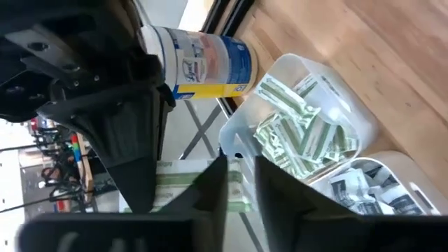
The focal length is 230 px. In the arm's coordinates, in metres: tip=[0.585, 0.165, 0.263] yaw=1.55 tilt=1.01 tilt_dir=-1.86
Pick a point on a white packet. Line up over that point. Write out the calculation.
White packet: at (348, 183)
Going straight down, the gripper lands at: (422, 130)
Offset right in the image ≈ -0.053 m
Offset up in the image ≈ -0.066 m
Image right, in the arm's axes = (cos(yaw), sin(yaw)) = (cos(1.55), sin(1.55)) = (0.021, 1.000)
Image up, in the arm's axes = (-sin(yaw), cos(yaw)) = (-1.000, 0.021)
Move = offset right * image right + offset up * image up = -0.053 * (0.021, 1.000) + (-0.066) * (-1.000, 0.021) = (0.065, -0.054) m
New position = tip + move = (0.585, 0.165) + (0.065, -0.054) = (0.650, 0.111) m
Distance to move = sqrt(0.065^2 + (-0.054)^2) = 0.085 m
Lined up already (within 0.02 m)? 0.085 >= 0.02, so no
